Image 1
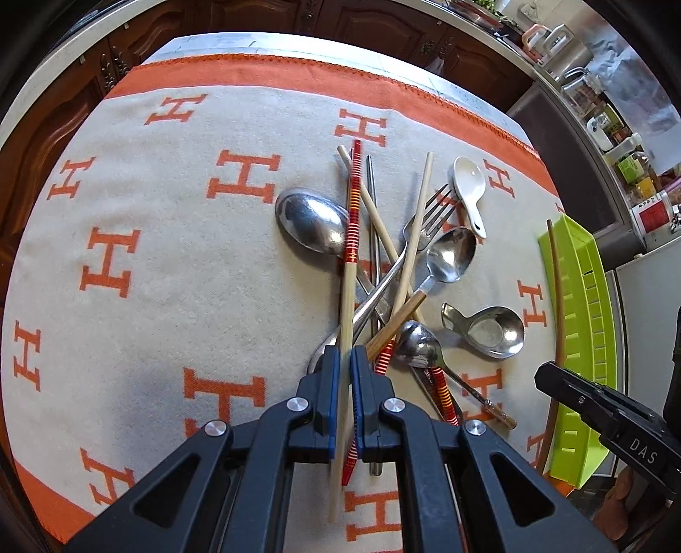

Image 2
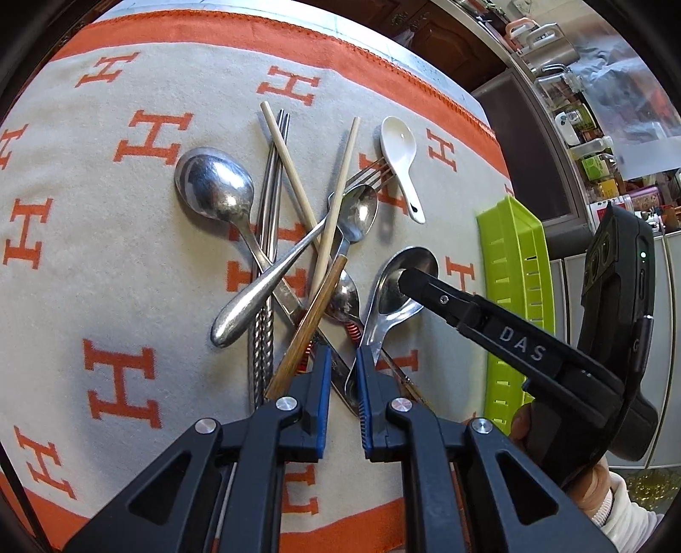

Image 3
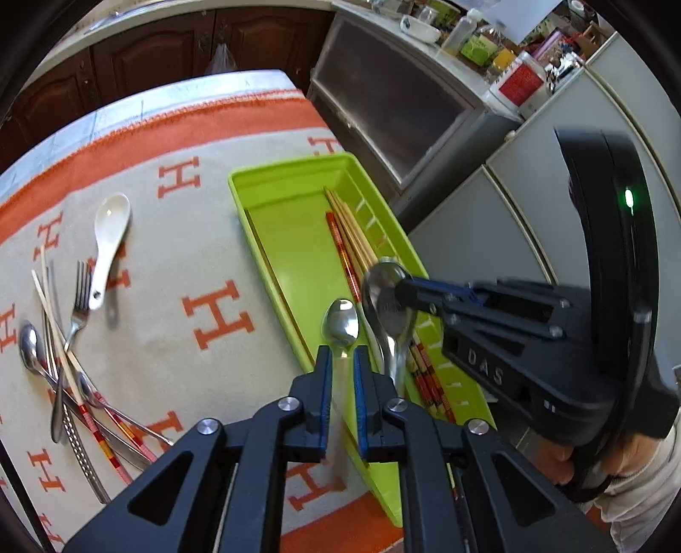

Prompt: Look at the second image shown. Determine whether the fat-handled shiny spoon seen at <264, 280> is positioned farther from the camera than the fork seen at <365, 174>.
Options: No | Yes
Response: No

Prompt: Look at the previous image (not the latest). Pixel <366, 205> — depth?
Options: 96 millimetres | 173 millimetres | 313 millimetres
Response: 173 millimetres

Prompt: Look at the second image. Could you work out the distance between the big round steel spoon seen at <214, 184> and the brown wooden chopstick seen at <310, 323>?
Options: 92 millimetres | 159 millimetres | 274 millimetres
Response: 92 millimetres

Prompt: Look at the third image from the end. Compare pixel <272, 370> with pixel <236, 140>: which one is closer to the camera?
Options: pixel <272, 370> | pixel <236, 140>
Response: pixel <272, 370>

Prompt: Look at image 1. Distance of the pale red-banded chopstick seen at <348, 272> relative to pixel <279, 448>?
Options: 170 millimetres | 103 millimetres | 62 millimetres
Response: 103 millimetres

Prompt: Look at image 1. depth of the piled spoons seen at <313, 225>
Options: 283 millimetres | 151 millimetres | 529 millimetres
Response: 151 millimetres

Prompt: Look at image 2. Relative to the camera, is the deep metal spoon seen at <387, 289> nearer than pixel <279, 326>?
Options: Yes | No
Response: No

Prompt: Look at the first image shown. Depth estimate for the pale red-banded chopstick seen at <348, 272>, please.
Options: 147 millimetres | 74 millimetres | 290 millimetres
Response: 147 millimetres

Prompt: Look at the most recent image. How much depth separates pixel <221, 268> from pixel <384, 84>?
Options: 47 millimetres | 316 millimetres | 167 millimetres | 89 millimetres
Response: 316 millimetres

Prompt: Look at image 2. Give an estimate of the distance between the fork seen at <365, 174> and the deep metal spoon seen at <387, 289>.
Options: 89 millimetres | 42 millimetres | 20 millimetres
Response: 89 millimetres

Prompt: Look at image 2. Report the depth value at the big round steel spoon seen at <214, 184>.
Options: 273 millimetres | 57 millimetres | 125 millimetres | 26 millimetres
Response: 125 millimetres

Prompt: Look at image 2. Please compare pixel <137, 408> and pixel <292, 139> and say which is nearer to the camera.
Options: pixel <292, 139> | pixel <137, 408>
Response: pixel <137, 408>

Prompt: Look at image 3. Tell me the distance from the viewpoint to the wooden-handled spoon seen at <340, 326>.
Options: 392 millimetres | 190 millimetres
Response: 190 millimetres

